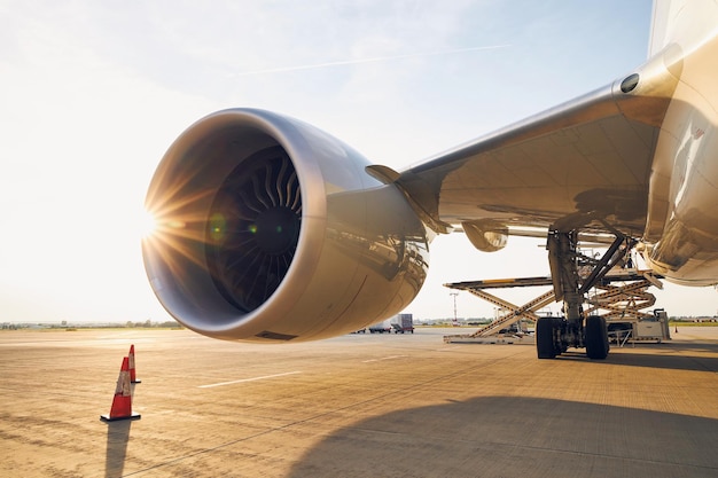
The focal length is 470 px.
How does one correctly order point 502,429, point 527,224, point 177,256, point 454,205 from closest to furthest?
point 502,429
point 177,256
point 454,205
point 527,224

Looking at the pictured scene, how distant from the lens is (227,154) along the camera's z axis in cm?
499

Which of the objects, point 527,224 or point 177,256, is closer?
point 177,256

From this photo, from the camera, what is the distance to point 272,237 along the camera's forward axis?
4.68 m

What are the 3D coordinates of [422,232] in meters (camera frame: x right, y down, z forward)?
(0.75, -0.08, 5.58)

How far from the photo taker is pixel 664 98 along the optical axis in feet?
11.9

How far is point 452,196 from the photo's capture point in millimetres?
5965

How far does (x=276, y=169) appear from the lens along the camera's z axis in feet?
17.3

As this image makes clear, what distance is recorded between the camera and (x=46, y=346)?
17828 mm

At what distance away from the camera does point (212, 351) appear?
48.6 feet

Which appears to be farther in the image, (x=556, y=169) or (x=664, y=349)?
(x=664, y=349)

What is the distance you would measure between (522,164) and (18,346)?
19.8m

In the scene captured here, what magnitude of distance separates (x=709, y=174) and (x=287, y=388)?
5.23m

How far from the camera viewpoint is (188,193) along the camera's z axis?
498 centimetres

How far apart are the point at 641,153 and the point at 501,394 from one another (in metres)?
3.04

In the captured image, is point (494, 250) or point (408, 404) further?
point (494, 250)

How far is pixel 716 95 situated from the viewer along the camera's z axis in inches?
120

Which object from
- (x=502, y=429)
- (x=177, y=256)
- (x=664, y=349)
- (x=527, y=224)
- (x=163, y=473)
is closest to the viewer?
(x=163, y=473)

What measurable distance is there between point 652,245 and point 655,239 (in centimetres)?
106

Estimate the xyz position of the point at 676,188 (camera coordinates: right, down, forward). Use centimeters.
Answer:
(291, -46, 434)

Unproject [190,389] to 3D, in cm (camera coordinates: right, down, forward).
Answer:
(-225, 202, 634)

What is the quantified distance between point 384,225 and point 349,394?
231 centimetres

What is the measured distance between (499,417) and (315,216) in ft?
8.01
